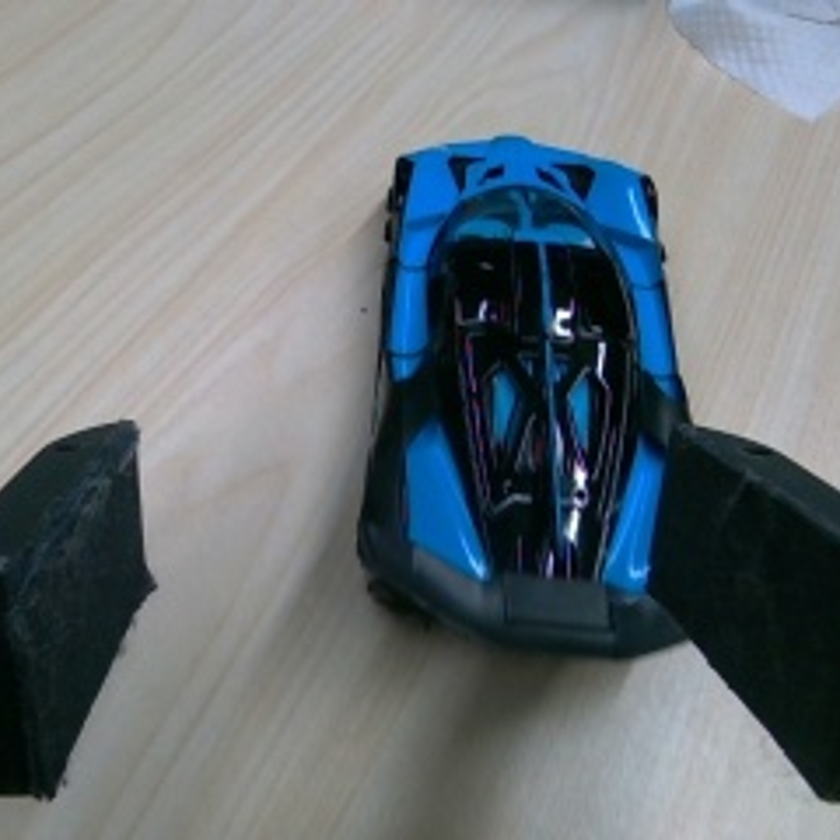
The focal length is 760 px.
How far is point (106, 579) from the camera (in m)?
0.082
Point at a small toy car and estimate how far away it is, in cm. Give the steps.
Location: (530, 404)
Endpoints: (374, 394), (682, 399)
Size in pixels = sqrt((682 - 374)**2 + (399 - 394)**2) = 308 px
True size ~ 6.2 cm
Distance = focal length * true size / size in pixels = 760 * 6.2 / 308 = 15.3 cm
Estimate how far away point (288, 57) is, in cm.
26.6
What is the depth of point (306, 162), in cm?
23.5
